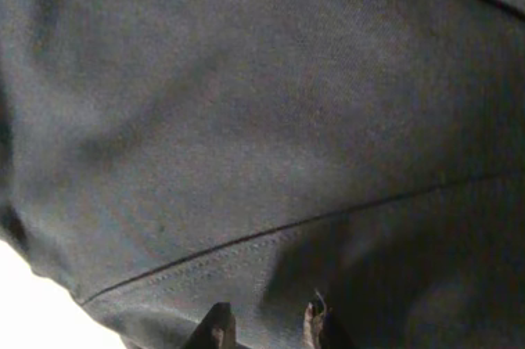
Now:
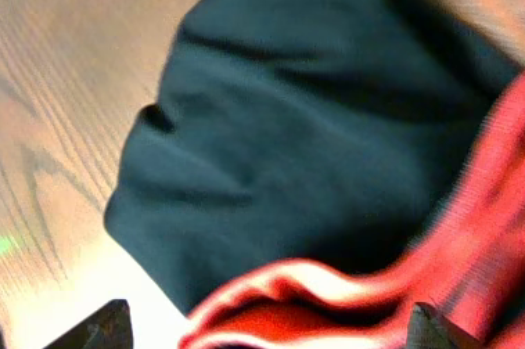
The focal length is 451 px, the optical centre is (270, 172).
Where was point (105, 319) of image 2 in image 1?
on the gripper
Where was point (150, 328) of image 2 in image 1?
out of view
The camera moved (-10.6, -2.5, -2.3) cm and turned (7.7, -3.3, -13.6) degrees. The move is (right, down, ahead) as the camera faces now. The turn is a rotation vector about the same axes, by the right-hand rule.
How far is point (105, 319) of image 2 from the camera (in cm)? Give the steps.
Same point in image 1: it moves with the camera, so can't triangulate
Depth ~ 8.6 cm
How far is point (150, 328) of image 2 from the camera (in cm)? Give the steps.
Same point in image 1: out of view, so can't triangulate
Depth ~ 28.7 cm
